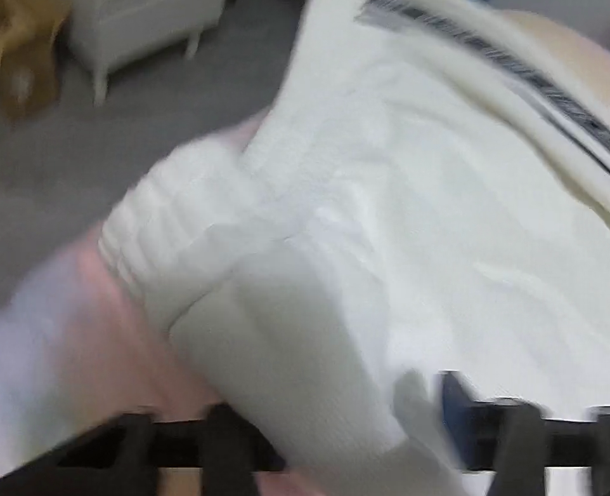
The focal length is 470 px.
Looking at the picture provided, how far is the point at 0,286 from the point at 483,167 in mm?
918

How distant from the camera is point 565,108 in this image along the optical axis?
332 millimetres

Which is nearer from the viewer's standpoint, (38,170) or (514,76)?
(514,76)

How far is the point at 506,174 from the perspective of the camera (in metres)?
0.30

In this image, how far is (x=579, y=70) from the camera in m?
0.43

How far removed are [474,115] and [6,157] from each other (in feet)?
3.47

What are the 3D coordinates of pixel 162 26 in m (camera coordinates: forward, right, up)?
(1.016, -0.359, 0.527)

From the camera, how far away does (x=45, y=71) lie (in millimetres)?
931

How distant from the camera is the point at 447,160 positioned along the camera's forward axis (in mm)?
285

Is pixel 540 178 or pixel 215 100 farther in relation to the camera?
pixel 215 100

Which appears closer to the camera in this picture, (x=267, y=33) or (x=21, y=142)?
(x=21, y=142)

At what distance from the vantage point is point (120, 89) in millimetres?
1123

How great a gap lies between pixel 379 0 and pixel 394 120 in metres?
0.12

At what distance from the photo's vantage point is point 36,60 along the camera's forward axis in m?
0.88

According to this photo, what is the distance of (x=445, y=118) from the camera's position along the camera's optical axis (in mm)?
305

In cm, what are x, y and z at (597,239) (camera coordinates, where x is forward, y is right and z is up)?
(29.5, 21.1, 0.8)

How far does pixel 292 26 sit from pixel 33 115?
849 millimetres

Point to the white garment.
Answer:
(434, 206)
